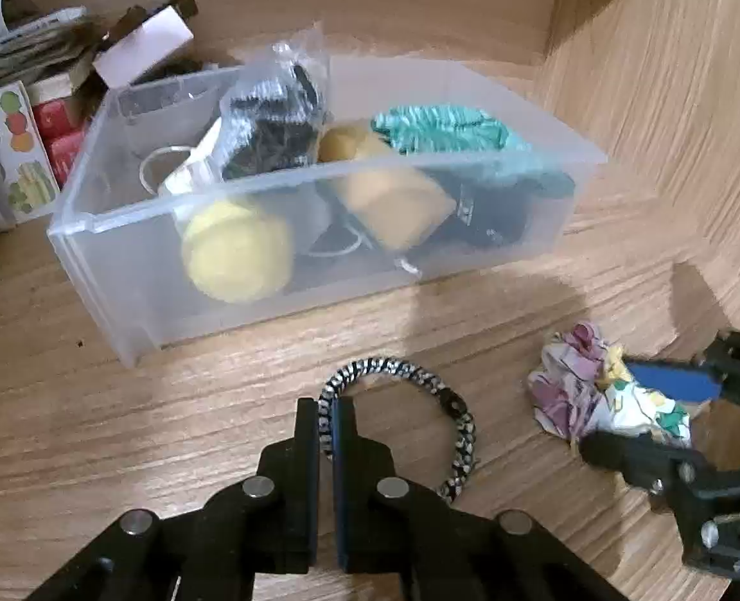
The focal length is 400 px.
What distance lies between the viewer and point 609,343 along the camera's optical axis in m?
0.190

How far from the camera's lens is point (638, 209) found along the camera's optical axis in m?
0.312

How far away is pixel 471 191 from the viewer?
161mm

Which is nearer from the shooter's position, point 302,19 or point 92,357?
point 92,357

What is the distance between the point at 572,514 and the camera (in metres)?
0.126

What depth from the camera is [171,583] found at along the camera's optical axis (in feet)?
0.186

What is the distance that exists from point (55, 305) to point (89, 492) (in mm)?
112

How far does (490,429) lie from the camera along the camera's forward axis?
0.491 ft

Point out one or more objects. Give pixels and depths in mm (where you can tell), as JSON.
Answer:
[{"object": "wooden tabletop", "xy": [70, 409], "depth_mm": 129}, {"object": "black-and-white braided elastic hair band", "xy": [414, 409]}]

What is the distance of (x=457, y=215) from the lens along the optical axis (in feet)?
0.557

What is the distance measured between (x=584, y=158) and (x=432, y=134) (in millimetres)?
83

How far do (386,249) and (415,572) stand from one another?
132 mm

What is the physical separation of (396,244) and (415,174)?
1.43 inches

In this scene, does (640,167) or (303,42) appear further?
(640,167)

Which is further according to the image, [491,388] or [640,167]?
[640,167]

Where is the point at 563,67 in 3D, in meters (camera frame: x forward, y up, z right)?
(0.404, 0.301, 0.259)

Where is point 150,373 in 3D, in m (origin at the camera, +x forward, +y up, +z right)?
(0.149, -0.031, -0.094)

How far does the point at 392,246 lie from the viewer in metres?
0.169
